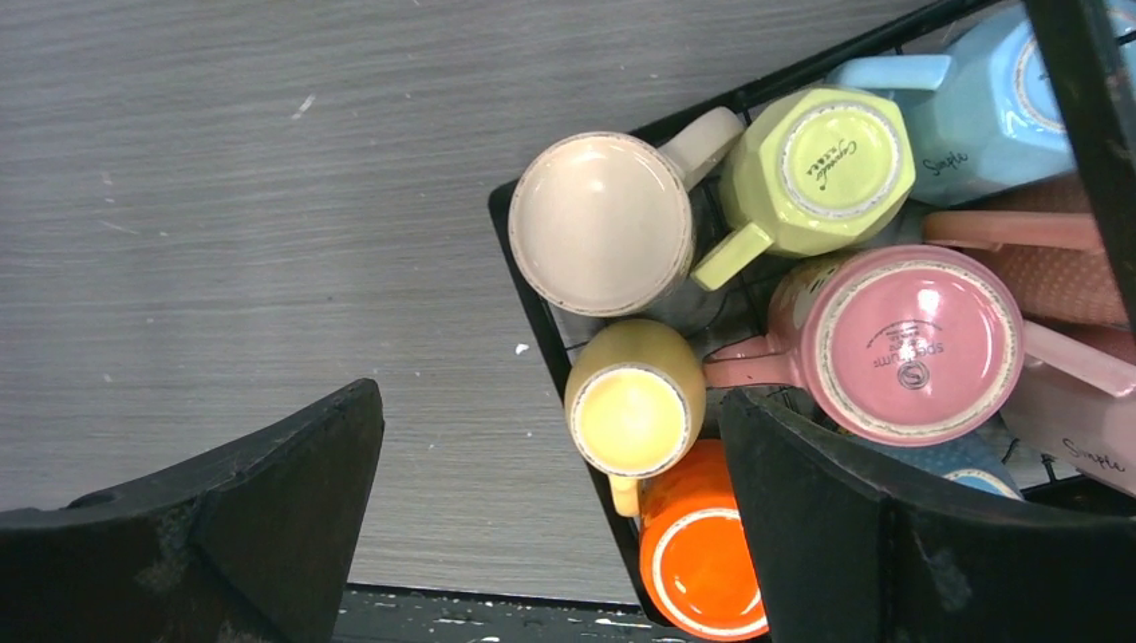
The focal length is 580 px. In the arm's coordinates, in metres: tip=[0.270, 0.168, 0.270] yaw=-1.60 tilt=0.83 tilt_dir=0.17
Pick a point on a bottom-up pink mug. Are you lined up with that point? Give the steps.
Bottom-up pink mug: at (892, 338)
Going straight down, the gripper lands at: (614, 344)
Gap right in the image ≈ 0.121 m
Gap up in the image ≈ 0.008 m
Image right, in the arm's axes = (cos(yaw), sin(yaw)) = (cos(-1.60), sin(-1.60)) = (-0.029, -1.000)
Image up, in the arm's axes = (-sin(yaw), cos(yaw)) = (1.000, -0.029)
Move = gap right × image right + gap up × image up = 0.121 × (-0.029, -1.000) + 0.008 × (1.000, -0.029) = (0.004, -0.121) m
Target = tip + move = (0.270, 0.168) + (0.004, -0.121) = (0.274, 0.047) m
Length of the move = √(0.004² + (-0.121)²) = 0.121 m
Lined up (within 0.02 m)? 0.121 ≥ 0.02, so no
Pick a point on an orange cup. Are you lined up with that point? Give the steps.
Orange cup: at (695, 568)
Going straight down, the gripper lands at: (614, 344)
Gap right in the image ≈ 0.043 m
Gap up in the image ≈ -0.116 m
Image right, in the arm's axes = (cos(yaw), sin(yaw)) = (cos(-1.60), sin(-1.60)) = (-0.029, -1.000)
Image up, in the arm's axes = (-sin(yaw), cos(yaw)) = (1.000, -0.029)
Move = gap right × image right + gap up × image up = 0.043 × (-0.029, -1.000) + (-0.116) × (1.000, -0.029) = (-0.117, -0.040) m
Target = tip + move = (0.270, 0.168) + (-0.117, -0.040) = (0.153, 0.128) m
Length of the move = √((-0.117)² + (-0.040)²) = 0.124 m
Lined up (within 0.02 m)? 0.124 ≥ 0.02, so no
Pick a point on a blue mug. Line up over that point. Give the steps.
Blue mug: at (971, 94)
Going straight down, the gripper lands at: (614, 344)
Gap right in the image ≈ 0.150 m
Gap up in the image ≈ 0.109 m
Image right, in the arm's axes = (cos(yaw), sin(yaw)) = (cos(-1.60), sin(-1.60)) = (-0.029, -1.000)
Image up, in the arm's axes = (-sin(yaw), cos(yaw)) = (1.000, -0.029)
Move = gap right × image right + gap up × image up = 0.150 × (-0.029, -1.000) + 0.109 × (1.000, -0.029) = (0.105, -0.153) m
Target = tip + move = (0.270, 0.168) + (0.105, -0.153) = (0.375, 0.015) m
Length of the move = √(0.105² + (-0.153)²) = 0.186 m
Already lined up (within 0.02 m)? 0.186 ≥ 0.02, so no
